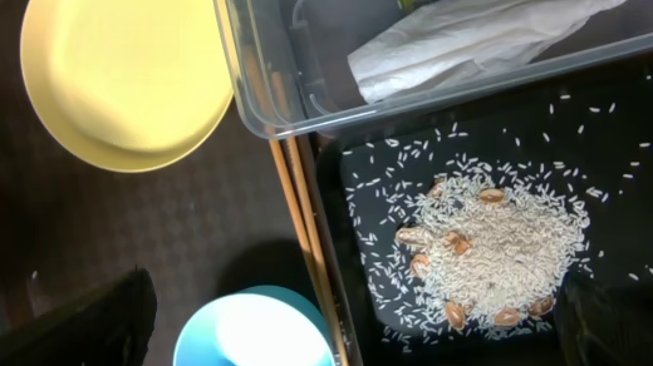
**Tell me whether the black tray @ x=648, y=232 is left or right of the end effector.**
right

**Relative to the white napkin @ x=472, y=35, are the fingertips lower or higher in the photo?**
lower

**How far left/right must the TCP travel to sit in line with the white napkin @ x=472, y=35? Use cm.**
right by 7.9 cm

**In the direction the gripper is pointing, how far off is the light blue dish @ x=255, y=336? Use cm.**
approximately 16.7 cm

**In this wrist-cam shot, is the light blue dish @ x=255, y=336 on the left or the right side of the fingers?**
left

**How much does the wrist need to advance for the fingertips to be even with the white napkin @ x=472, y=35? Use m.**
approximately 0.205 m

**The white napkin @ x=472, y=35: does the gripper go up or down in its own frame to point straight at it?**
up

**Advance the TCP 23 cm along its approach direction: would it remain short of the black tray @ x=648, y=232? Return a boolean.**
false

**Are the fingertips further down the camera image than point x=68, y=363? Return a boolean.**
false

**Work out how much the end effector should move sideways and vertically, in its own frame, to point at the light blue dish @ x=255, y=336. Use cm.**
left by 7.8 cm / down by 19.8 cm

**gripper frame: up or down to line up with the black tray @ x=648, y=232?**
down

